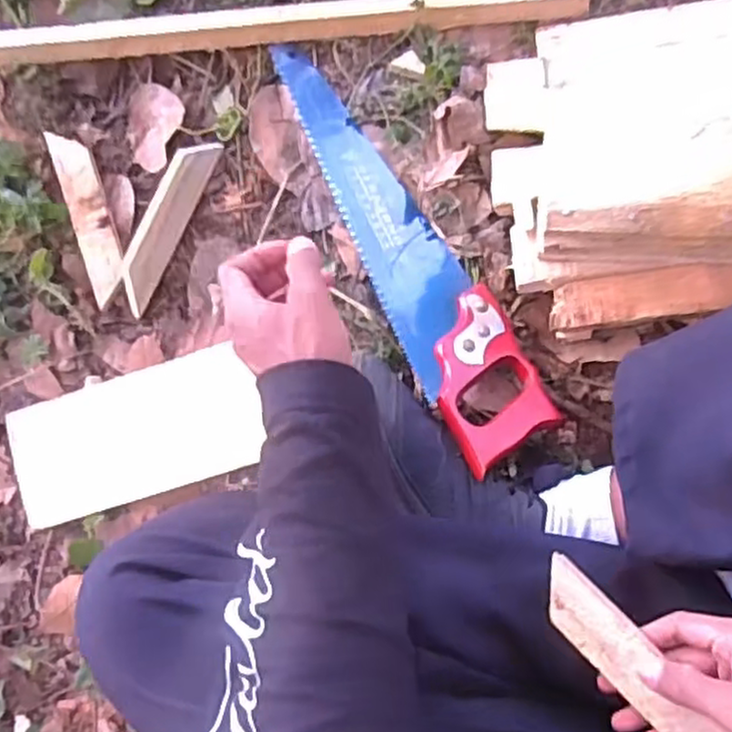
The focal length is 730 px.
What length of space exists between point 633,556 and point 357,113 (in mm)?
434

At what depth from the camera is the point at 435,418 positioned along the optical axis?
0.558m

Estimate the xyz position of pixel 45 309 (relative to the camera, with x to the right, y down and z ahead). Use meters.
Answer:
(-0.295, -0.050, 0.702)

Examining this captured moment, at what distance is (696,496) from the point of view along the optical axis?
438mm

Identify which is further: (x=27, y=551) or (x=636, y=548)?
(x=27, y=551)

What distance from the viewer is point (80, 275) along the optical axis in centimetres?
68.9

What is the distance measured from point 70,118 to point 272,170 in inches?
8.36

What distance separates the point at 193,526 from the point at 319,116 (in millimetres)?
377

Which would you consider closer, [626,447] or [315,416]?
[315,416]

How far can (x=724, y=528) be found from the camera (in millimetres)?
427

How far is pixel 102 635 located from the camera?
416mm

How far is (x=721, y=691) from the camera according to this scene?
0.354 meters

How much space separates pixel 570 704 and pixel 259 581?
0.212 m

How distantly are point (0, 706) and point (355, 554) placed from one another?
45.9 centimetres

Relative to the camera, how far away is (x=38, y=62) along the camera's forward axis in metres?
0.725

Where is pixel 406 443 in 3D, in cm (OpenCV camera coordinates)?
(3.1, 5.8, 54.0)

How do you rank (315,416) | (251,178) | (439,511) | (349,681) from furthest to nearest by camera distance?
(251,178), (439,511), (315,416), (349,681)

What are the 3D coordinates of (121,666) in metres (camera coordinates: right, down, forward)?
(-0.138, 0.171, 0.410)

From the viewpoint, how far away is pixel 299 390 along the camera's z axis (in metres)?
0.412

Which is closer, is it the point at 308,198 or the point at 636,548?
the point at 636,548

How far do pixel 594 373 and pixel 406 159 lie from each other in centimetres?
24.4

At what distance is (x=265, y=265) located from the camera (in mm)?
489

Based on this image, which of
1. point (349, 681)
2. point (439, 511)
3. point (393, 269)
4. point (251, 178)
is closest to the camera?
point (349, 681)
